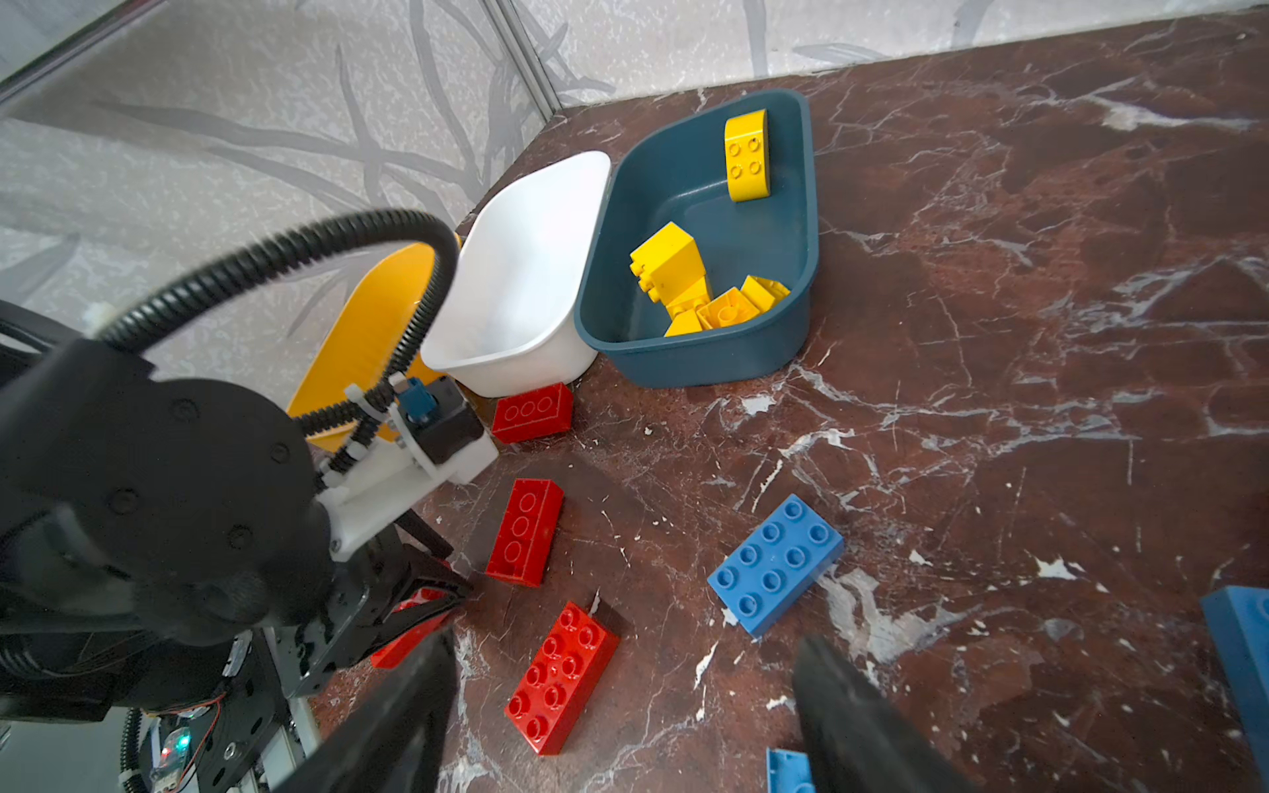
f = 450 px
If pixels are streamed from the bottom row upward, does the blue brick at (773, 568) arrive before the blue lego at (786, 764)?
No.
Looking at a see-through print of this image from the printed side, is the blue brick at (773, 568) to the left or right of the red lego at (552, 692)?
Right.
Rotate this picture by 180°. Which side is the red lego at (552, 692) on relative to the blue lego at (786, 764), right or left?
Right.
